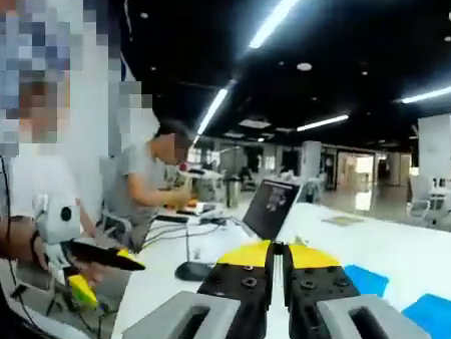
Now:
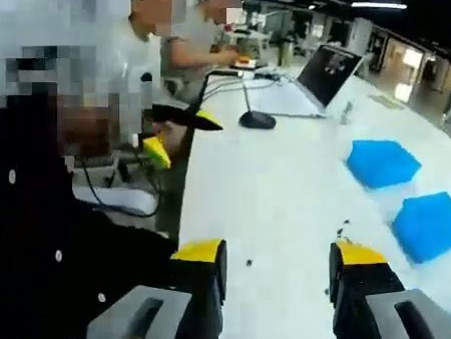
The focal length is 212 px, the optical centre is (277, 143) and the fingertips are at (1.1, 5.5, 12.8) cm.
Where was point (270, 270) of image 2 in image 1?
out of view
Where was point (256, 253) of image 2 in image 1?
out of view
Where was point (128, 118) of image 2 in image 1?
[49, 251]
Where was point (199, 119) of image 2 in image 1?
[122, 259]
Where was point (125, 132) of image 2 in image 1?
[51, 267]
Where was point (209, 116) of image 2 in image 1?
[130, 256]
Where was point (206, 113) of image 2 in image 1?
[133, 256]
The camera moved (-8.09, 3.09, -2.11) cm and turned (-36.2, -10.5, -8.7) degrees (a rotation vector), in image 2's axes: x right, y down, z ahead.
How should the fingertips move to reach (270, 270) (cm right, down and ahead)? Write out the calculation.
Match in image 1: out of view, so can't triangulate
Estimated depth ≈ 24.2 cm
Right of the camera ≈ -1.0 cm
Down from the camera ≈ 16.7 cm
Offset = (right, down, depth) - fingertips = (-1.0, 16.7, 24.2) - (1.1, 5.5, 12.8) = (-2.1, 11.2, 11.4) cm
Between the fingers? no
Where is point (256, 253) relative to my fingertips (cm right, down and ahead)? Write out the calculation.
Match in image 1: out of view, so can't triangulate
Estimated depth ≈ 26.1 cm
Right of the camera ≈ -2.9 cm
Down from the camera ≈ 15.2 cm
Offset = (right, down, depth) - fingertips = (-2.9, 15.2, 26.1) - (1.1, 5.5, 12.8) = (-4.0, 9.7, 13.3) cm
Between the fingers? no
